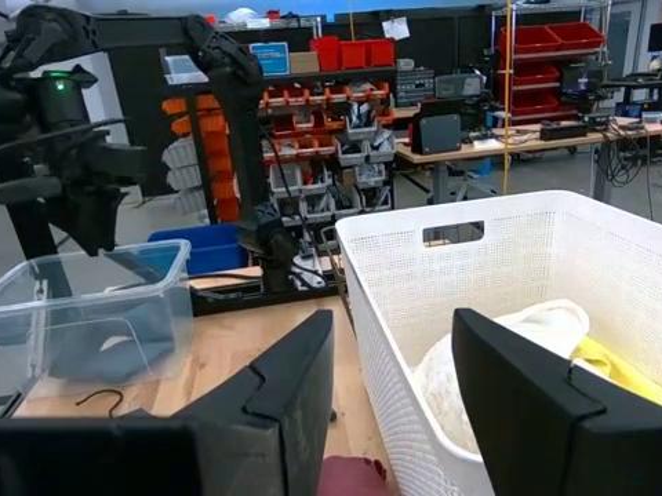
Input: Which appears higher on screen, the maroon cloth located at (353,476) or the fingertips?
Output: the fingertips
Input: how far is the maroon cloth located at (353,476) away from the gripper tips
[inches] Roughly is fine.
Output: about 14 in
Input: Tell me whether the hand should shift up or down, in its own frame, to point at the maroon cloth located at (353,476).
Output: down
